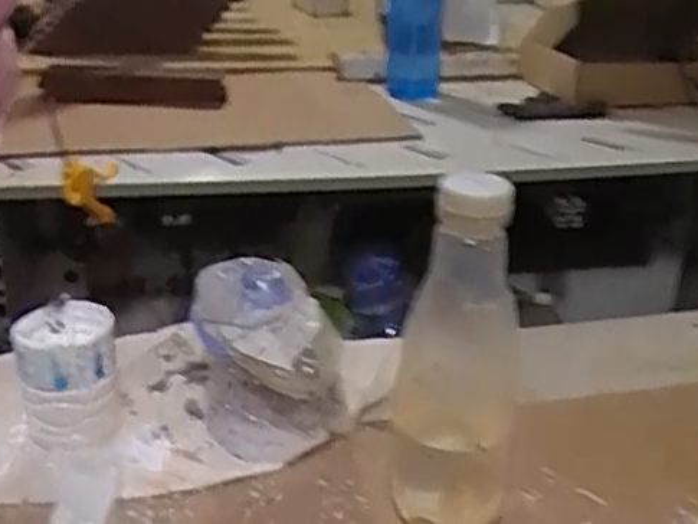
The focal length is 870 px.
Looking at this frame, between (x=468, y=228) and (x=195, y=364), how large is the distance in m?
0.315

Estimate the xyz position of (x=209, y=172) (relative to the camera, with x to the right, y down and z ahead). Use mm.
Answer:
(-222, -143, 1390)

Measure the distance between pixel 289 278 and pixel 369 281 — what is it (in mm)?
1026

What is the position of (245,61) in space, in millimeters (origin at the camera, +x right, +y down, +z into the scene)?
(-271, -526, 2289)

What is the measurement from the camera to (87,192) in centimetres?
118.3

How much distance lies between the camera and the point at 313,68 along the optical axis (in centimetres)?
203.1

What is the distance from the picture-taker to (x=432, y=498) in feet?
1.786

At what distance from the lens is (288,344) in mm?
601

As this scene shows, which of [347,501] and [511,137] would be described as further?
[511,137]

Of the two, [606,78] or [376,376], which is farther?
[606,78]

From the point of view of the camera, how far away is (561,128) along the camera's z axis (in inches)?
61.53

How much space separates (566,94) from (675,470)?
4.257 feet

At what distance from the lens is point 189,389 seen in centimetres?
68.4

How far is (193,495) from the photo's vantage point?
0.583 metres

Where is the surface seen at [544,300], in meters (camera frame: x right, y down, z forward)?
(0.400, 0.078, 1.767)

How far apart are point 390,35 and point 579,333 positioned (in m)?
1.354

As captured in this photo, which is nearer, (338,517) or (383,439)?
(338,517)

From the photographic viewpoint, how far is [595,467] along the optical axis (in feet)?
1.993

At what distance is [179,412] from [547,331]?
332 mm

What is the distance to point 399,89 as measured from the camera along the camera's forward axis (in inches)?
80.80

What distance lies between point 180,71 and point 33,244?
1.777ft

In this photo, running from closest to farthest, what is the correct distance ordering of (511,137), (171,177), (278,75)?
(171,177) < (511,137) < (278,75)

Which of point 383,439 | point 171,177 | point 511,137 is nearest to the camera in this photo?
point 383,439
